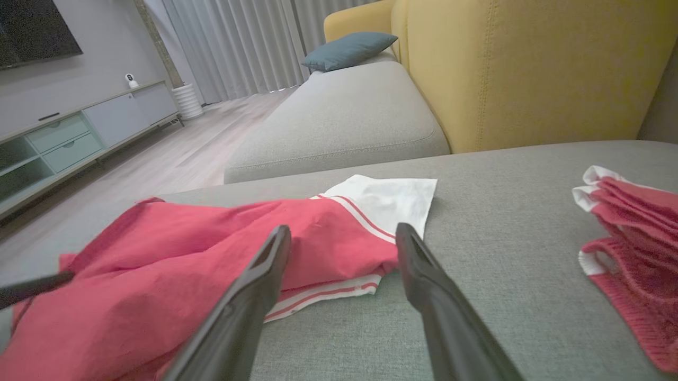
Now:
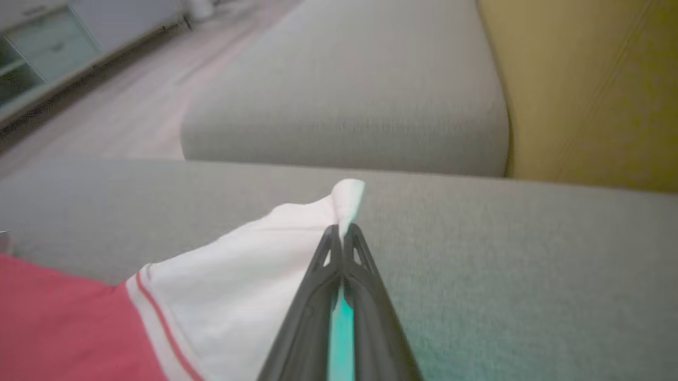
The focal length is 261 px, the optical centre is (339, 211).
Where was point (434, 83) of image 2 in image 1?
[396, 122]
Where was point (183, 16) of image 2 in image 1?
[176, 116]
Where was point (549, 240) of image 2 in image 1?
[464, 160]
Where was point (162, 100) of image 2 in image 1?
[168, 179]
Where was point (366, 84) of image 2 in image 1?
[355, 128]
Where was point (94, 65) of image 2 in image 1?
[98, 159]
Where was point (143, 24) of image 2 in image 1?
[143, 123]
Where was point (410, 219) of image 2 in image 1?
[398, 166]
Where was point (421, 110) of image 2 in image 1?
[392, 136]
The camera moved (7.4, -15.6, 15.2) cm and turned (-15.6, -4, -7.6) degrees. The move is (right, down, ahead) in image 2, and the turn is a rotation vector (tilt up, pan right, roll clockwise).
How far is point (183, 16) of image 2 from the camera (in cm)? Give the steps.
In image 1: (176, 116)
Lens distortion: too large to triangulate
Depth ≈ 237.8 cm
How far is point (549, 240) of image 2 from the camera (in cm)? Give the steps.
In image 1: (464, 160)
Lens distortion: small
Without the rotation = (464, 160) rotated by (15.6, 4, 7.6) degrees = (512, 98)
Disparity in y = 98 - 240 = -142 px
Pixels from centre = 98 - 211 = -113 px
Depth = (focal length * move down - pixels from centre * move ahead) / disparity = (261 * (-15.6) - (-113) * 15.2) / (-142) = (-4071.6 - (-1717.6)) / (-142) = -2354 / (-142) = 16.6 cm
